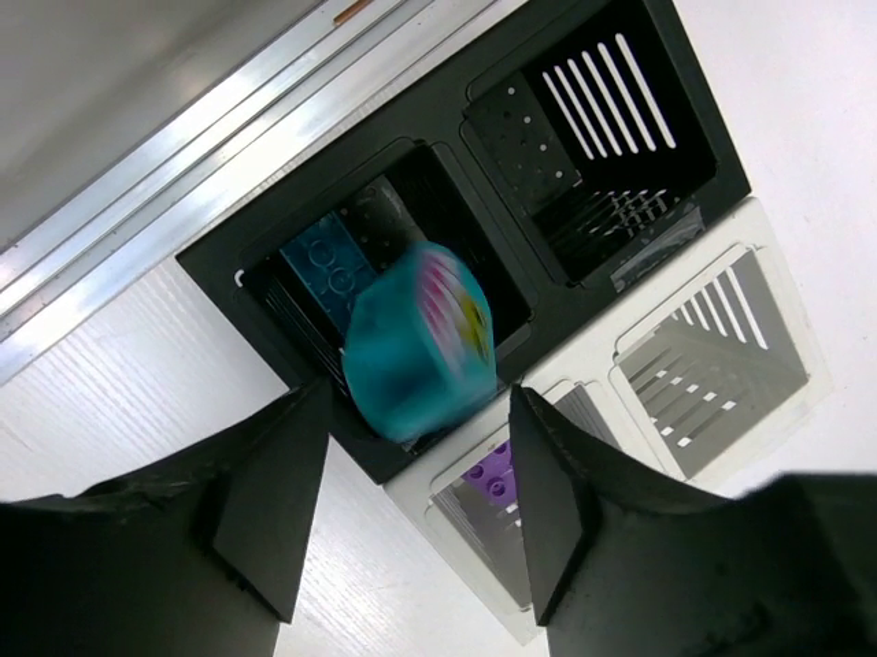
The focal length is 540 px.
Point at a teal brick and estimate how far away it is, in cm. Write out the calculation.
Pixel: (326, 268)
Endpoints: (311, 292), (362, 254)
Size in the image = sqrt((362 - 311)^2 + (292 - 254)^2) = 64 px
True size: about 3.0 cm
Distance = focal length * true size / size in the image = 540 * 3.0 / 64 = 25.3 cm
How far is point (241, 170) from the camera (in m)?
0.285
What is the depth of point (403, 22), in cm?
28.9
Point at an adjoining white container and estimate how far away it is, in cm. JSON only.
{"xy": [768, 316], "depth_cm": 23.5}
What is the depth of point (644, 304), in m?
0.210
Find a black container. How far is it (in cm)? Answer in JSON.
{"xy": [219, 274], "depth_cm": 17.0}
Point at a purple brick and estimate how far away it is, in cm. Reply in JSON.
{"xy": [492, 472], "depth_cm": 25.6}
